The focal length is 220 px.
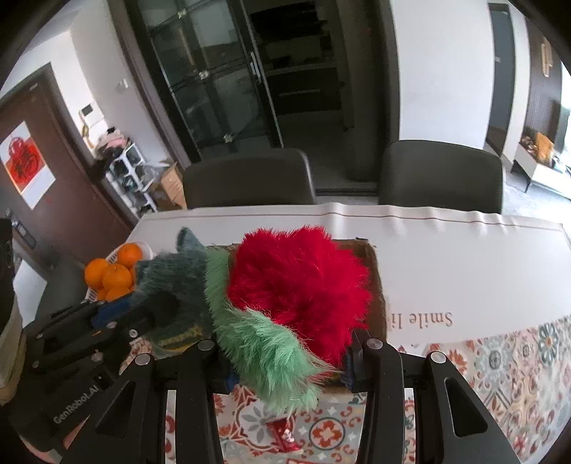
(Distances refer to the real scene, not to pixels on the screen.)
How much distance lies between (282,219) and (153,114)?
142.1 cm

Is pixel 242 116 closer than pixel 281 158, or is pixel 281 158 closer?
pixel 281 158

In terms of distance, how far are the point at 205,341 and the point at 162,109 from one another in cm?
170.6

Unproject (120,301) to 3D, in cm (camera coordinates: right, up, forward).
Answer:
(-11.5, -3.8, 11.5)

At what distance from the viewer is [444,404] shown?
0.041 metres

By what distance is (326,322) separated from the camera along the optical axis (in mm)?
69

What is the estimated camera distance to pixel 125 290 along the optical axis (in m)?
0.318

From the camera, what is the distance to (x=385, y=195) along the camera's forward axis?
472 millimetres

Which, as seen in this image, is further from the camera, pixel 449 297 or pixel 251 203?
pixel 251 203

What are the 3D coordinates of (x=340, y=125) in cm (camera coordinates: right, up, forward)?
(64.1, 148.1, 236.0)

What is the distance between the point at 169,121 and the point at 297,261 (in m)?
1.722

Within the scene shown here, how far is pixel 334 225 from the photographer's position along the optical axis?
1.454ft

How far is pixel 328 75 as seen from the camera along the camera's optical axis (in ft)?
7.199

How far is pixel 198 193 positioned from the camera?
56.7cm

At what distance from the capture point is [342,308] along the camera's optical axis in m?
0.072

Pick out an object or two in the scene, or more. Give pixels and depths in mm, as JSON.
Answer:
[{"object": "red-green pompom", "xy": [299, 282], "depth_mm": 75}]

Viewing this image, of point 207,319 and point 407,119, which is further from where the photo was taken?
point 407,119

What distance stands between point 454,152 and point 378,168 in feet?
3.815
